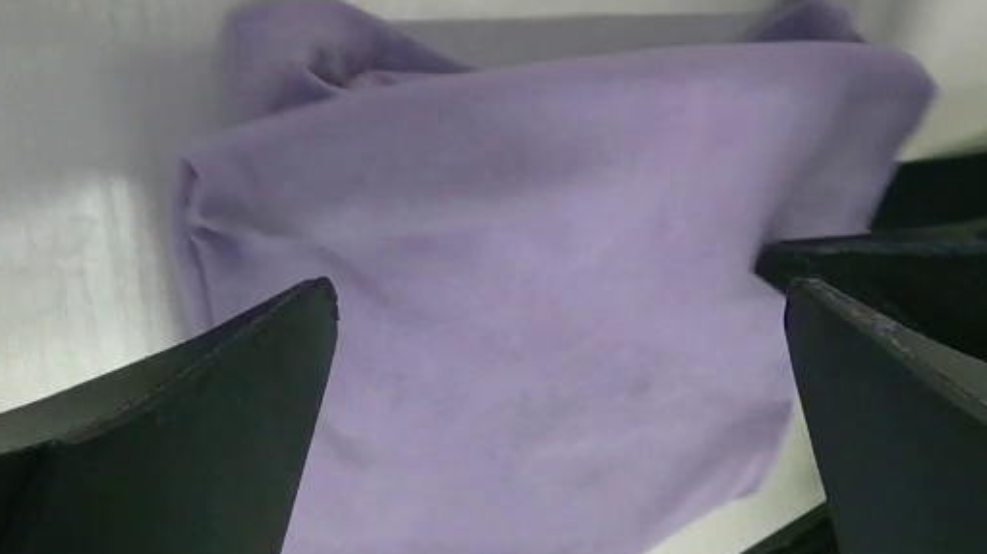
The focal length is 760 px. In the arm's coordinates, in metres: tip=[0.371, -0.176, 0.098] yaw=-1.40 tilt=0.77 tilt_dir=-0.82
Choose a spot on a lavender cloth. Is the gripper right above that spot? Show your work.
Lavender cloth: pixel (559, 379)
Spot straight below the gripper: (420, 210)
Error right in the image ≈ 0.047 m
Error up in the image ≈ -0.081 m
Image right, in the arm's axes = (cos(yaw), sin(yaw)) = (cos(-1.40), sin(-1.40)) = (0.170, -0.985)
Image up, in the arm's axes = (-sin(yaw), cos(yaw)) = (0.985, 0.170)
Move = error right × image right + error up × image up = 0.047 × (0.170, -0.985) + (-0.081) × (0.985, 0.170) = (-0.072, -0.060) m
Goal = tip + move = (0.371, -0.176) + (-0.072, -0.060) = (0.299, -0.236) m
Distance to move = √((-0.072)² + (-0.060)²) = 0.094 m
Lined up (within 0.02 m)? 0.094 ≥ 0.02, so no
